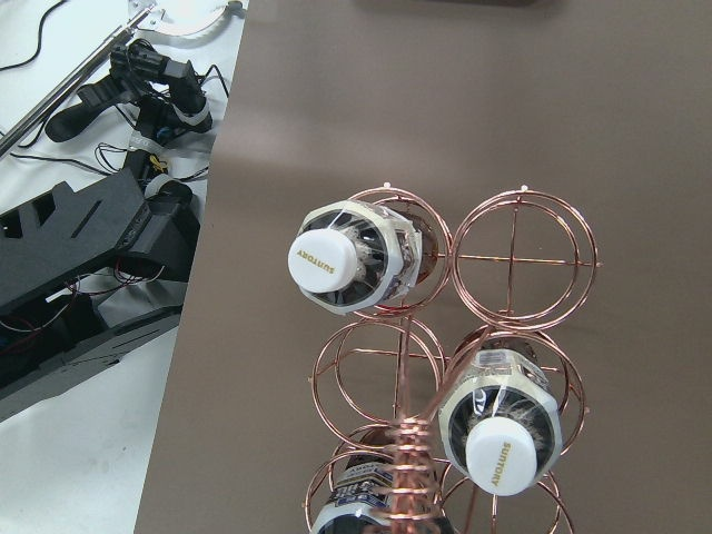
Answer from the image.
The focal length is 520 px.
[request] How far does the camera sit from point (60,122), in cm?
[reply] Approximately 66.1 cm
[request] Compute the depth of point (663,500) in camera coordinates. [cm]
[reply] Approximately 47.1 cm
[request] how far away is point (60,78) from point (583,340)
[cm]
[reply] Approximately 72.7 cm
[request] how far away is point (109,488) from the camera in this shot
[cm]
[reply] Approximately 65.7 cm
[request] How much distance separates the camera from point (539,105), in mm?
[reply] Approximately 503 mm
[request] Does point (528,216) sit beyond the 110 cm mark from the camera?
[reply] No
